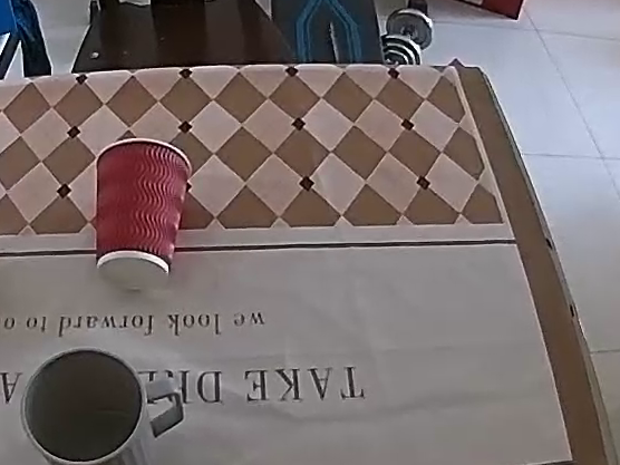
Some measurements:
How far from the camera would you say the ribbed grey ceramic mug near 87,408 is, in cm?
50.0 cm
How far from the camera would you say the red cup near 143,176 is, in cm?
60.2 cm
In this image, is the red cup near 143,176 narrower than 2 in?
no
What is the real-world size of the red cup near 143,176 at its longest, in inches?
5.3 in
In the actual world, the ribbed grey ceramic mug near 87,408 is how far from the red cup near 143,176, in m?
0.214 m
